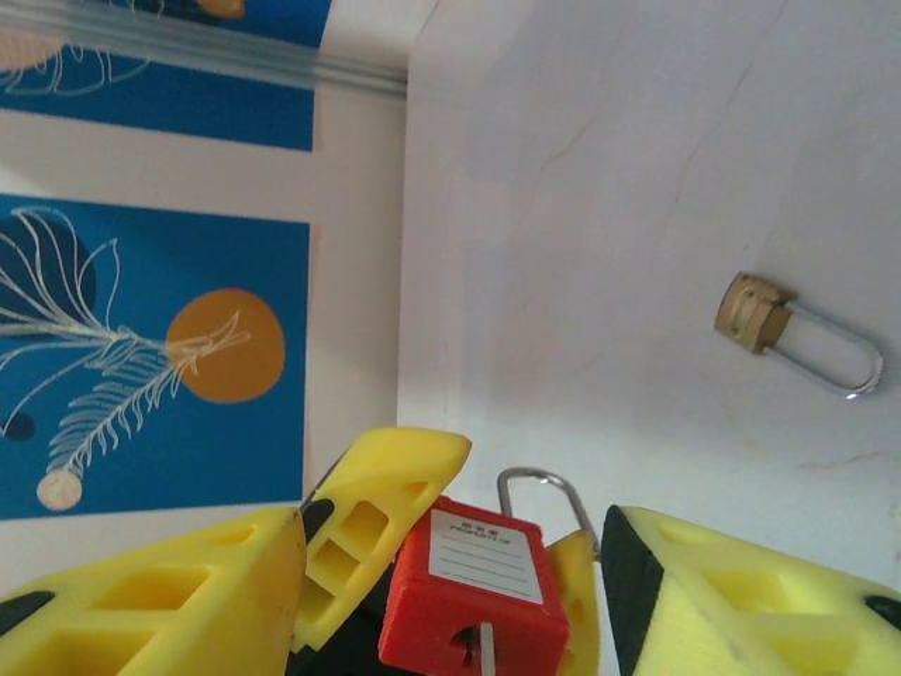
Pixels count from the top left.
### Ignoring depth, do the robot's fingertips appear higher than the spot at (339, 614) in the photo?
yes

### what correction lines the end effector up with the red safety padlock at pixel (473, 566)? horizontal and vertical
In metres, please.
0.004 m right / 0.029 m down

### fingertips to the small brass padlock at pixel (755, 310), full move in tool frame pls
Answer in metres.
0.130 m right / 0.024 m down / 0.149 m forward

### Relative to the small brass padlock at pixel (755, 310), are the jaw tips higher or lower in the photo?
lower

